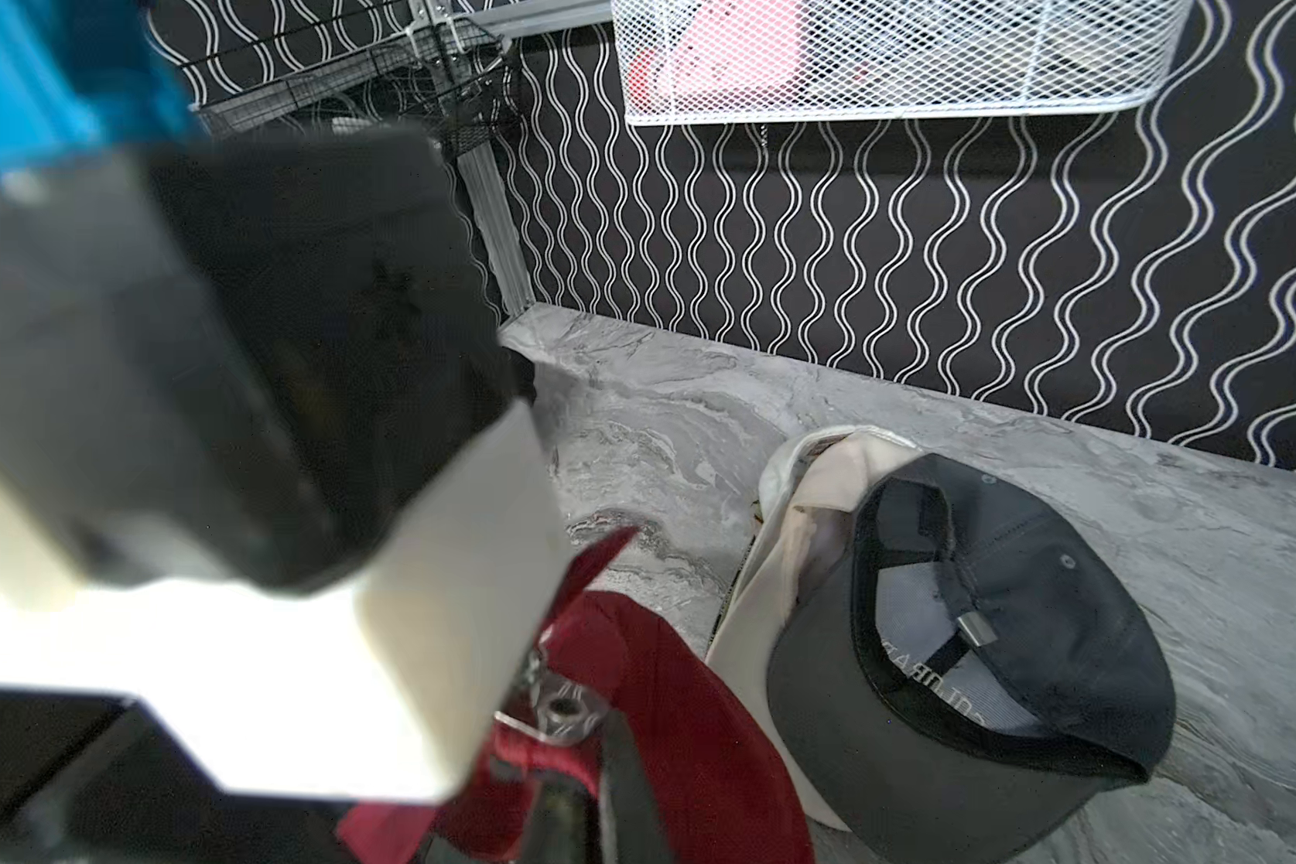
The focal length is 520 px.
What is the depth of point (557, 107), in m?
0.73
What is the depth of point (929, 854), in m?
0.30
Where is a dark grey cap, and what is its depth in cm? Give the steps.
Position in the image: (968, 684)
Edge pixels: (815, 786), (1101, 561)
Size in pixels = sqrt((1101 - 815)^2 + (786 - 561)^2) = 364 px
Actual size ≈ 23.1 cm
Distance from the camera = focal length * actual size / size in pixels = 520 * 23.1 / 364 = 33.0 cm
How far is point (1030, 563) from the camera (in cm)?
35.5
